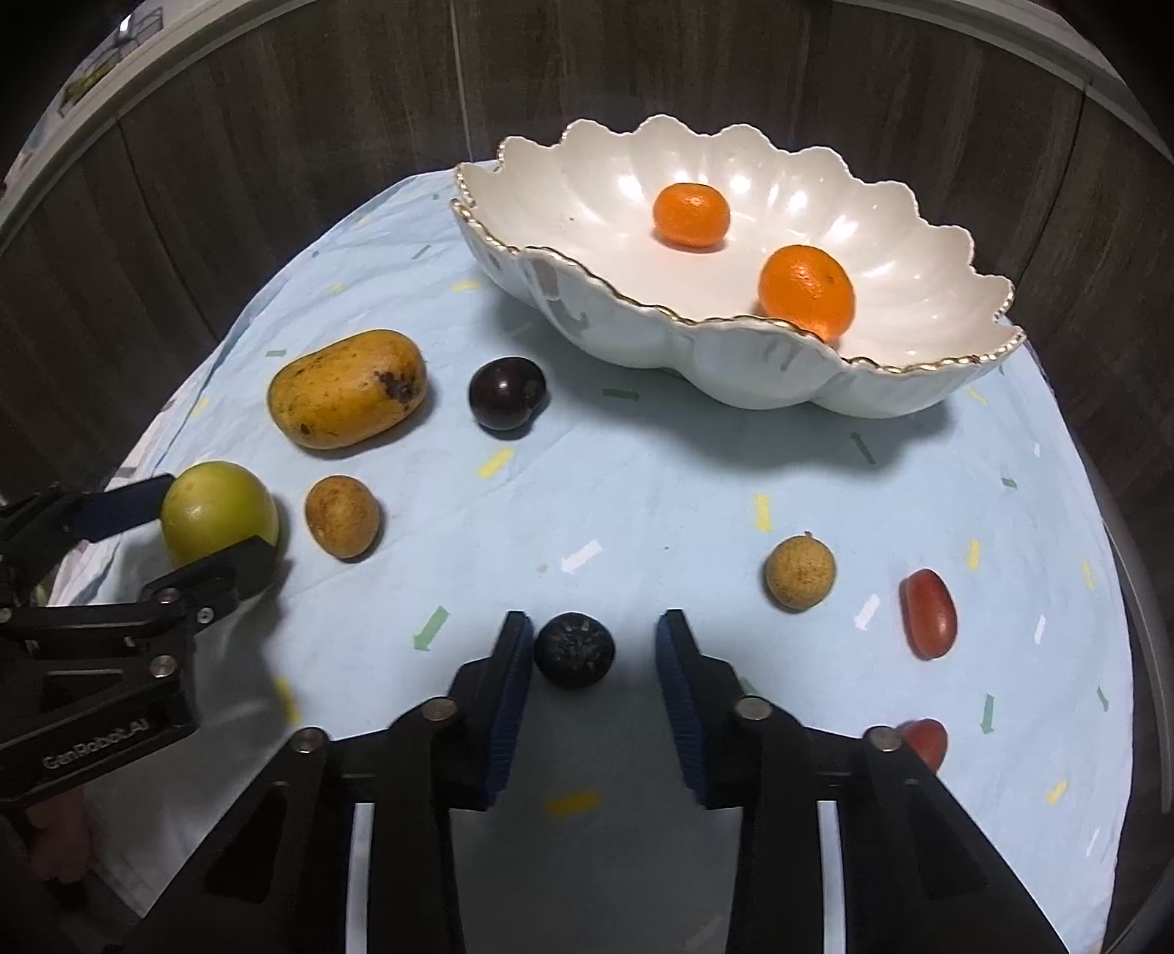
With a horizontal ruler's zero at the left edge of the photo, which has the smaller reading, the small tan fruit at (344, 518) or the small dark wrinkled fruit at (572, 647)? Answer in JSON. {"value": "the small tan fruit"}
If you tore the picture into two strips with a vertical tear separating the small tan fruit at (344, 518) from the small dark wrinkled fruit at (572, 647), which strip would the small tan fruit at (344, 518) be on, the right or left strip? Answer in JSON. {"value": "left"}
